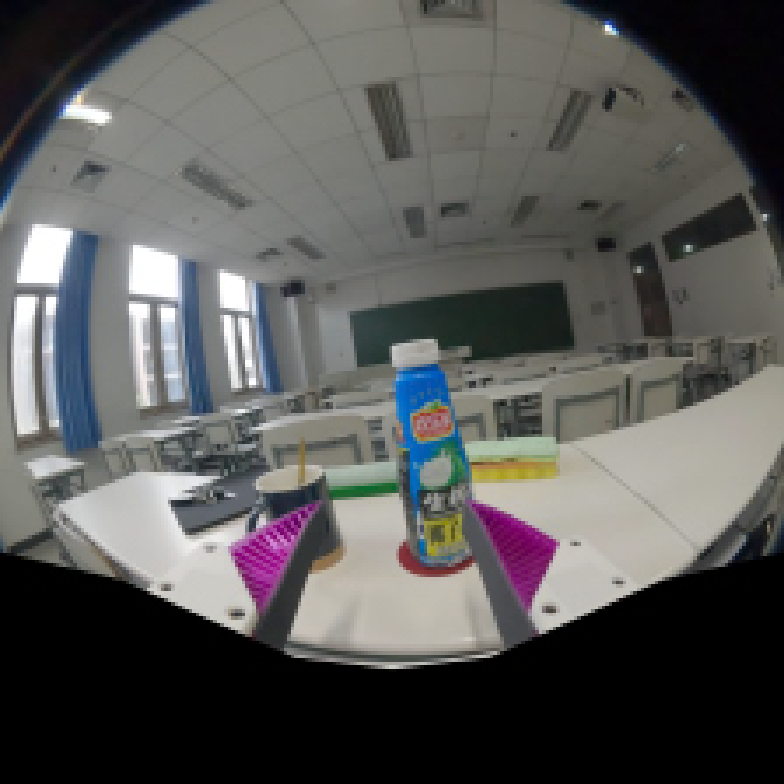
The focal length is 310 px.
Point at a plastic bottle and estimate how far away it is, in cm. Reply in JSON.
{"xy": [435, 470], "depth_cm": 23.6}
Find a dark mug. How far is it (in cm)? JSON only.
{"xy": [271, 505], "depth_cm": 25.7}
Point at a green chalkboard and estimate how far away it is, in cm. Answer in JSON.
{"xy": [523, 320], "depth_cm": 535.5}
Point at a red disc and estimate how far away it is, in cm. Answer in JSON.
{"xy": [404, 558], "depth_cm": 27.7}
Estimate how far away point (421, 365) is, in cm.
24.5
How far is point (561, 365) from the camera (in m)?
1.98
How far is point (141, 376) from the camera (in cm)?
300.5
